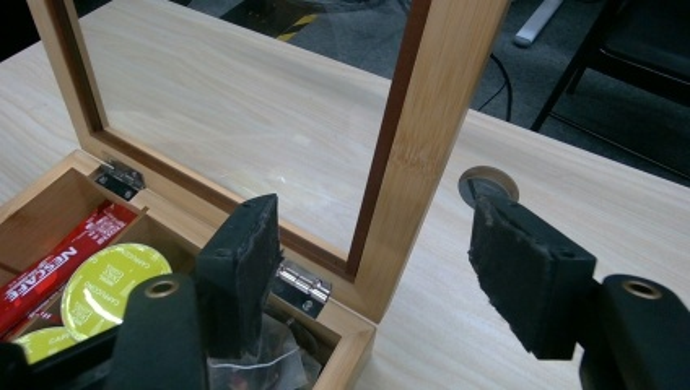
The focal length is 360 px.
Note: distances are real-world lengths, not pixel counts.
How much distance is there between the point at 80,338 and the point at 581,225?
33.8 cm

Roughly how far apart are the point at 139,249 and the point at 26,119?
11.51 inches

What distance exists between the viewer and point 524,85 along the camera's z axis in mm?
1293

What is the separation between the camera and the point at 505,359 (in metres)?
0.23

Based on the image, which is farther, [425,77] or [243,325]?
[425,77]

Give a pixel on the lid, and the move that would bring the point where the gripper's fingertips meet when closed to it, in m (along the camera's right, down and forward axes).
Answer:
(422, 129), offset (0.016, -0.027, -0.001)

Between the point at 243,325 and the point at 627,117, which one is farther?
the point at 627,117

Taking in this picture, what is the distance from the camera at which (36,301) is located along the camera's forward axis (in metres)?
0.20

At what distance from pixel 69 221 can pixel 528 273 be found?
0.924ft

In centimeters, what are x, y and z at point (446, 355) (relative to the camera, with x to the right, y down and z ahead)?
(6.6, 10.4, 22.9)

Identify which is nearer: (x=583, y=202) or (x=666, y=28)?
(x=583, y=202)

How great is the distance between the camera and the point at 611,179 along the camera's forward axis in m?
0.30

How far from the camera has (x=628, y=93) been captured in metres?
1.25

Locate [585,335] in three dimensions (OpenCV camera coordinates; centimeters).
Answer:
(4.6, 2.7, 6.7)

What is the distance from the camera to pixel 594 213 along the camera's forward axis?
28.3 centimetres

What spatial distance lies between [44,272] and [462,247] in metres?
0.28

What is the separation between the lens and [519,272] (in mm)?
76

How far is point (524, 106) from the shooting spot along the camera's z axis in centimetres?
123.3
